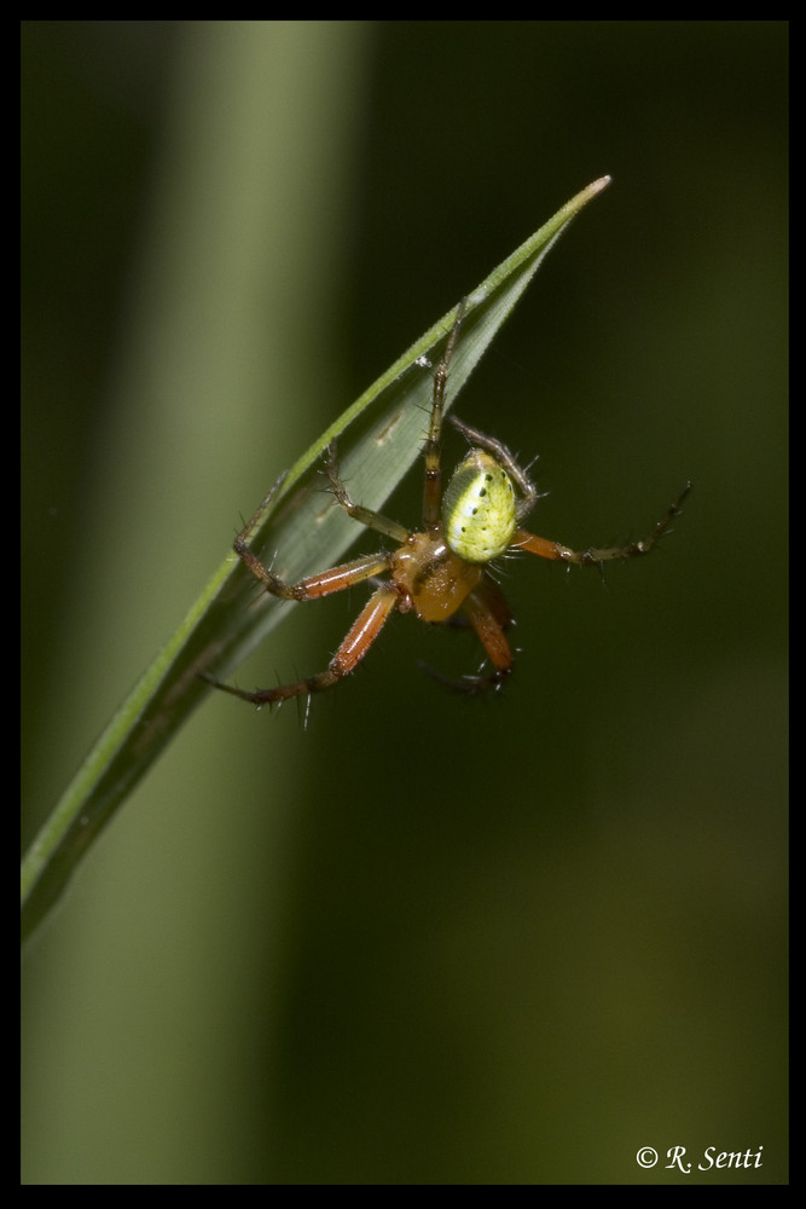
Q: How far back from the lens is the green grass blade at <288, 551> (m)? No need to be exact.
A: About 0.04 meters from the camera.
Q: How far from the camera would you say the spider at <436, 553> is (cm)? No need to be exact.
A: About 5 centimeters from the camera.
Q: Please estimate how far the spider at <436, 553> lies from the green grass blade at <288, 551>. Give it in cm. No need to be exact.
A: It comes to 1 centimeter.
